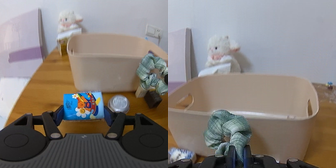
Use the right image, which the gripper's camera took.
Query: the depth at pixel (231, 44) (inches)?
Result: 25.8 in
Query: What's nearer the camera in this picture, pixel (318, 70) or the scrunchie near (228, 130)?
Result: The scrunchie near (228, 130)
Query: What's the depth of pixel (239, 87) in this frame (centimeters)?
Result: 41.3 cm
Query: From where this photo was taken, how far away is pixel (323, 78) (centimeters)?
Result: 65.7 cm
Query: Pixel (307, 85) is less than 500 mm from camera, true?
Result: Yep
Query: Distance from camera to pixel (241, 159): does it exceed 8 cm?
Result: Yep
